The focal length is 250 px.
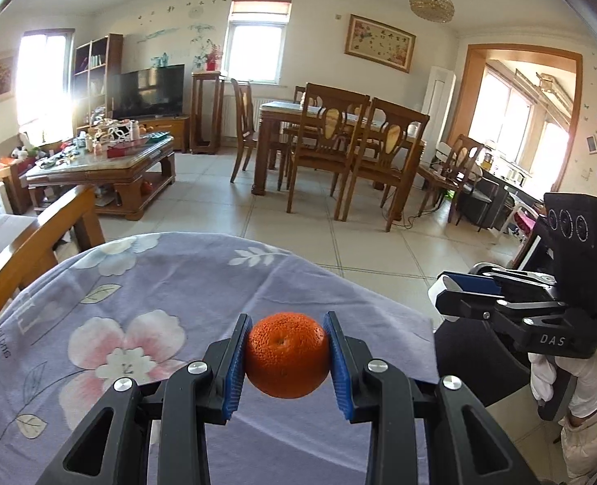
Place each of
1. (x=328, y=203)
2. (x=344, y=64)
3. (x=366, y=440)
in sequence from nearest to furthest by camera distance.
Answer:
(x=366, y=440)
(x=328, y=203)
(x=344, y=64)

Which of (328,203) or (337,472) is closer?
(337,472)

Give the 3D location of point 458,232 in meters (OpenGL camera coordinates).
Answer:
(1.689, 0.132, -2.293)

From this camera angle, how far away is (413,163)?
179.6 centimetres

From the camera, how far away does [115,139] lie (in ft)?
5.140

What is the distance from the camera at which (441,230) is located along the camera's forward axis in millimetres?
2230

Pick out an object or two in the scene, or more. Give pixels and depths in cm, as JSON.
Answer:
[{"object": "orange tangerine", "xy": [286, 360], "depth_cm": 9.1}, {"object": "purple floral cloth", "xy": [130, 353], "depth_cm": 18.7}]

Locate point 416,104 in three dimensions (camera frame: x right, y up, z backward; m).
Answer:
(1.684, 1.977, -2.918)

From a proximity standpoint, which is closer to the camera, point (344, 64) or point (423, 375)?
point (423, 375)

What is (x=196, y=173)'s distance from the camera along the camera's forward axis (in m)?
2.322

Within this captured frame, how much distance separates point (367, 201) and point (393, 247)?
722 millimetres

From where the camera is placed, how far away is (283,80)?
2.849m

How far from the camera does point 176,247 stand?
1.044 feet

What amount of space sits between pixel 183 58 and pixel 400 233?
3439mm

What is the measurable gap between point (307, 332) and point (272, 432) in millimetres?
128

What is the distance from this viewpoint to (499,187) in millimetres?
2317

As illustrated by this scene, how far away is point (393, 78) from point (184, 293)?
3.686 metres

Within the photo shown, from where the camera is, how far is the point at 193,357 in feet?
0.665
